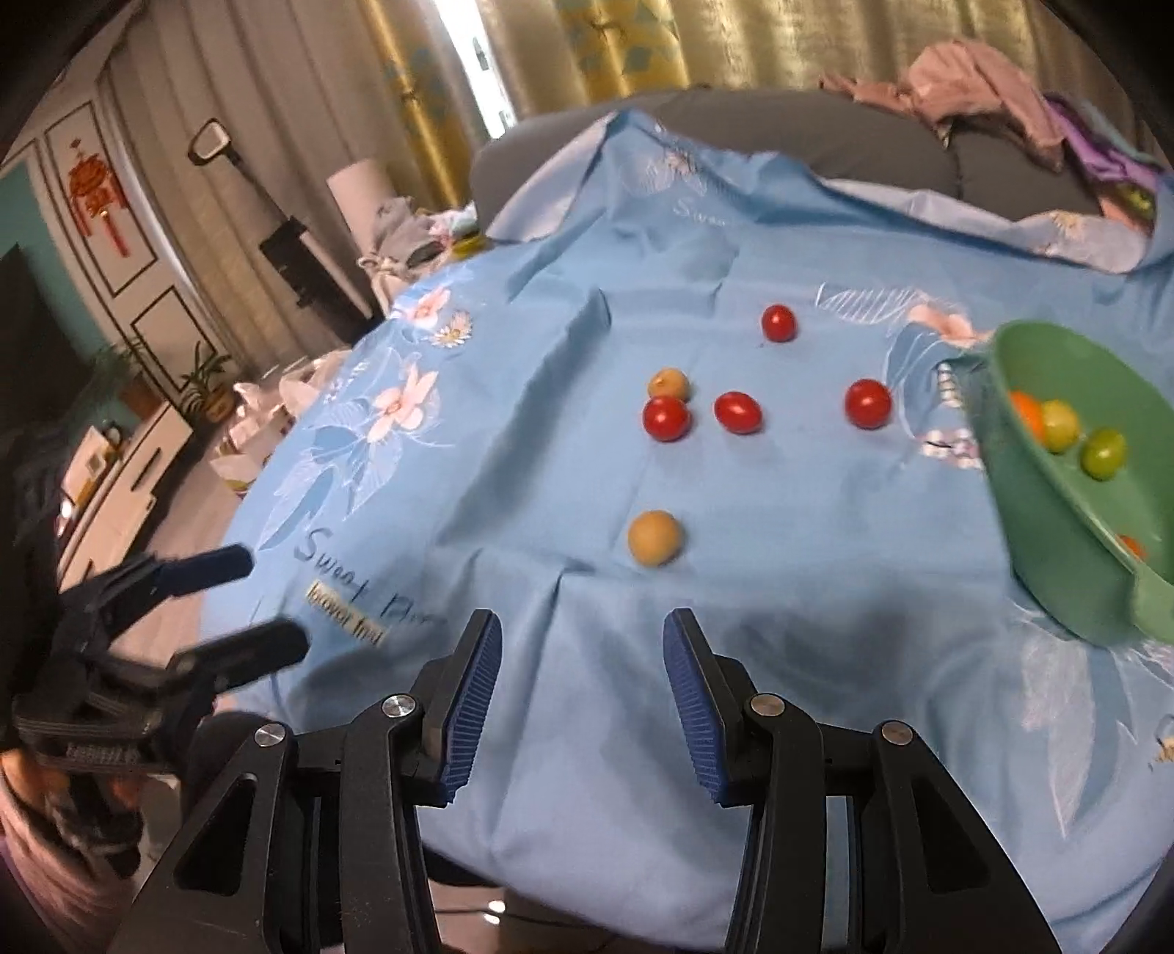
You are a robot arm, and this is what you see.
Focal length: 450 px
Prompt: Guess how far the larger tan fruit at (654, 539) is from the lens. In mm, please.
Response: 210 millimeters

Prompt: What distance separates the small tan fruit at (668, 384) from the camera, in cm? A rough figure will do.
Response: 28 centimeters

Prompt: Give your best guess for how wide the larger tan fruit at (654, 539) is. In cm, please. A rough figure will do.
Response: 3 centimeters

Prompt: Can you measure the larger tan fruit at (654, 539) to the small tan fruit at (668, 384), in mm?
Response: 118 millimeters

